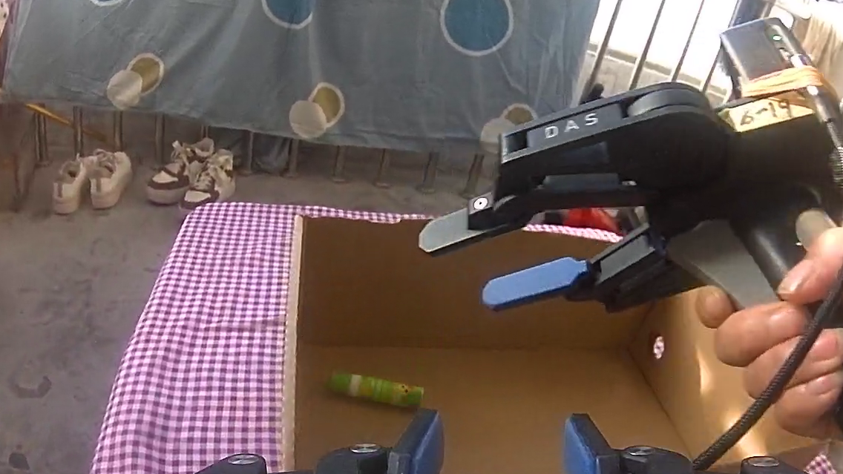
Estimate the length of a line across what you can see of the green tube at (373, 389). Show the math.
Actual size ≈ 6.3 cm
Opposite edges: (329, 380), (421, 399)
Size in the image = √((421 - 329)² + (399 - 380)²) = 94 px
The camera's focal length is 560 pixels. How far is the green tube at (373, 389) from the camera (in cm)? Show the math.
Depth = focal length × actual size / size in the image = 560 × 6.3 / 94 = 37.5 cm
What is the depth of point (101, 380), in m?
0.786
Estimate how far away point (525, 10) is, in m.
1.398
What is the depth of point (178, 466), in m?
0.275
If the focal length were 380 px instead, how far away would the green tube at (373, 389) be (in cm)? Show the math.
Depth = focal length × actual size / size in the image = 380 × 6.3 / 94 = 25.5 cm
